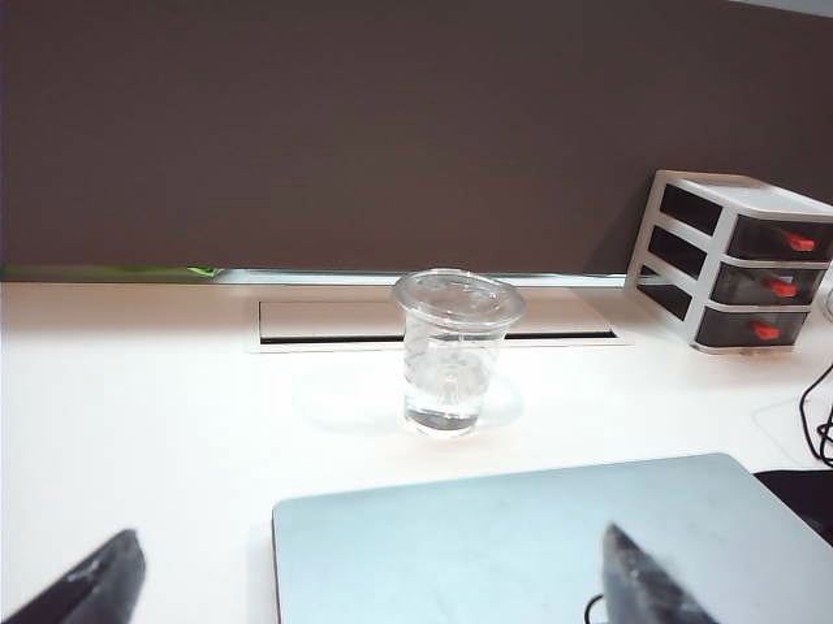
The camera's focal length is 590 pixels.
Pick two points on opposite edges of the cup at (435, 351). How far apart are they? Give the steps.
True size: about 12.2 cm
Endpoints: (407, 418), (470, 271)
Apparent size = sqrt((470 - 407)^2 + (418 - 271)^2) = 160 px
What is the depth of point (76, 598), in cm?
7.9
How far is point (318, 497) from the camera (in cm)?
34.2
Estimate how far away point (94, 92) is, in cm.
52.6
